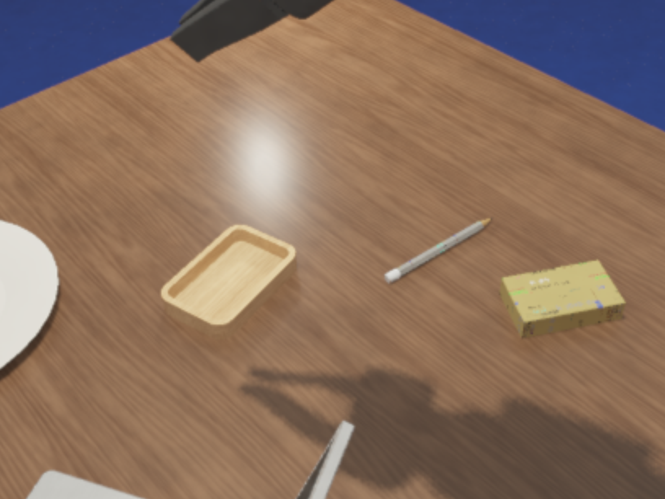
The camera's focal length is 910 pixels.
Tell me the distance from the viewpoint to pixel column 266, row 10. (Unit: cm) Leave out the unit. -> 50.0
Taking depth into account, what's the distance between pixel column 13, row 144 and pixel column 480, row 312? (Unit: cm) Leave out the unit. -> 59.9
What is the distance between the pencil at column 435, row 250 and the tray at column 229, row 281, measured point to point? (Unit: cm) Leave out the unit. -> 20.9
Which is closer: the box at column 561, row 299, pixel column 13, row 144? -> box at column 561, row 299
